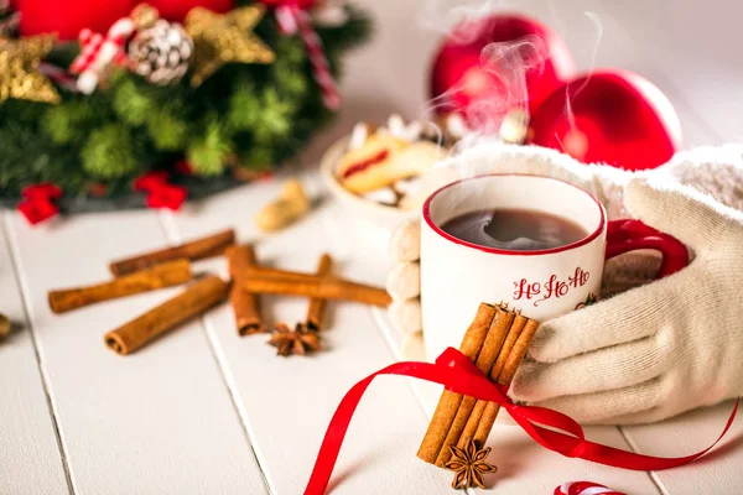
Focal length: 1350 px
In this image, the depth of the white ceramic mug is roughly 0.581 meters.
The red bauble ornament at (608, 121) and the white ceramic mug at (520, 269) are 0.193 meters apart.
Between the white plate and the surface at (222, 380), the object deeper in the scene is the white plate.
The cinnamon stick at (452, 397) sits 0.592 meters from the camera.
